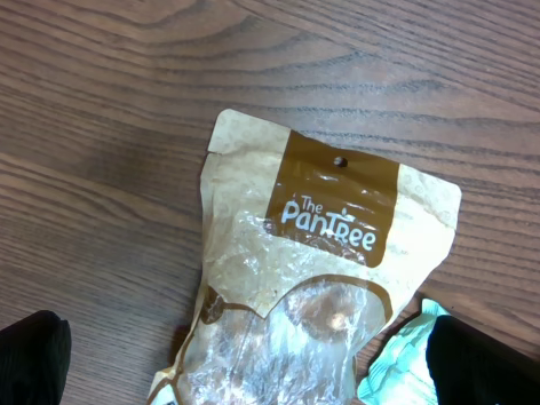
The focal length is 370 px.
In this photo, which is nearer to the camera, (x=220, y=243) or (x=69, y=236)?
(x=220, y=243)

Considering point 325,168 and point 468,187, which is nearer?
point 325,168

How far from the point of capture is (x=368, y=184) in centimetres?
21.9

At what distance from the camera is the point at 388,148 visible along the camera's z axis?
23.2 centimetres

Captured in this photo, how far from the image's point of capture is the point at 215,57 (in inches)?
8.46

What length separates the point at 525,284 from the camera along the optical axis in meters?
0.26

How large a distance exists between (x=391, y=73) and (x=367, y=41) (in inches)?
0.92

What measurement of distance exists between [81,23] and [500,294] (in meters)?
0.31

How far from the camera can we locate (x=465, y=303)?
25.5cm

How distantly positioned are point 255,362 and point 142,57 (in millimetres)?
192

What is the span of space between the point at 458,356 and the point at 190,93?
0.19 m

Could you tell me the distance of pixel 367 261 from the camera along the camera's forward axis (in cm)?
21.1

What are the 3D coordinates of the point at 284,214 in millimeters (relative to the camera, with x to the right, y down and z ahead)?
(7, 7, 208)

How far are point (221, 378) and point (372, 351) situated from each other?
0.10 metres

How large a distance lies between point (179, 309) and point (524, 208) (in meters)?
0.23

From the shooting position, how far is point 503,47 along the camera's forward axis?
225 mm

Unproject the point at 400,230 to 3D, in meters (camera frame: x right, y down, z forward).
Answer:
(0.074, 0.016, 0.217)

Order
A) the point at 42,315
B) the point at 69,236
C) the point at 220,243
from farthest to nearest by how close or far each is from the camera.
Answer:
the point at 69,236
the point at 220,243
the point at 42,315

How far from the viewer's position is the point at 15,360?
0.241 ft

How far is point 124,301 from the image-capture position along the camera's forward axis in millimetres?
240

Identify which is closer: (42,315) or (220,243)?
(42,315)

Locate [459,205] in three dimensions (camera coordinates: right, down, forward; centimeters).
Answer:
(11.8, 0.2, 24.1)

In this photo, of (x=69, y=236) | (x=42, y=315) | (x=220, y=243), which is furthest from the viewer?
(x=69, y=236)
